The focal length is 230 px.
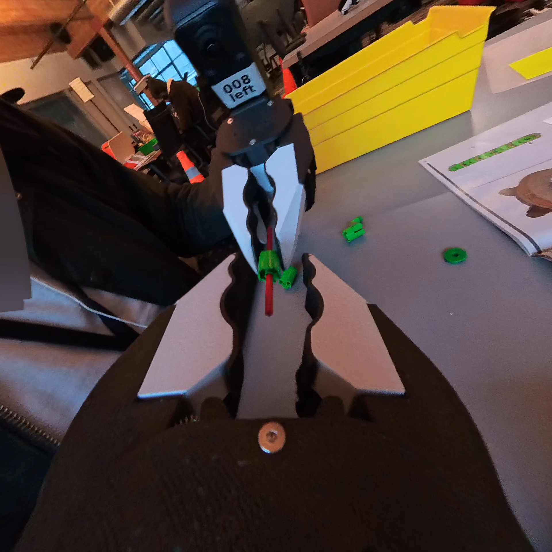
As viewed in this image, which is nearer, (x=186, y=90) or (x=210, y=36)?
(x=210, y=36)

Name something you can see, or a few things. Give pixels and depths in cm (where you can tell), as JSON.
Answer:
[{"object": "green ring", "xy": [454, 255]}, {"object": "grey table", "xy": [418, 313], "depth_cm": 18.9}]

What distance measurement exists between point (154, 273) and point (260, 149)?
0.204 metres

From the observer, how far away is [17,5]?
3.598 m

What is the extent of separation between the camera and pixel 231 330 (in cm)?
8.2

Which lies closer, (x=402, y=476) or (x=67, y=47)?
(x=402, y=476)

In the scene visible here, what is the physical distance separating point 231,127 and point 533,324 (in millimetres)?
276

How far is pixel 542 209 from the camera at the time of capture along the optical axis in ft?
0.628

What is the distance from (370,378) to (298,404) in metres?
0.143

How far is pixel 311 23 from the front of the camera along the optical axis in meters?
2.082

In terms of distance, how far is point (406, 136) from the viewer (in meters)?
0.367

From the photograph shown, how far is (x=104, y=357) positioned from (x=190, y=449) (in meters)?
0.242

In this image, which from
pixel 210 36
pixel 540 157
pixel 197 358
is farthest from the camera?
pixel 540 157

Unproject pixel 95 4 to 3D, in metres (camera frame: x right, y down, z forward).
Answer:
(-3.429, -5.161, 4.402)

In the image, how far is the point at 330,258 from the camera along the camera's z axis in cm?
27.5

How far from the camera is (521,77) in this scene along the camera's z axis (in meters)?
0.324

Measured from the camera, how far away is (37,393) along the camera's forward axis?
0.183 m

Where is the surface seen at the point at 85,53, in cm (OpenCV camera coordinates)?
(-407.4, -476.2, 494.7)
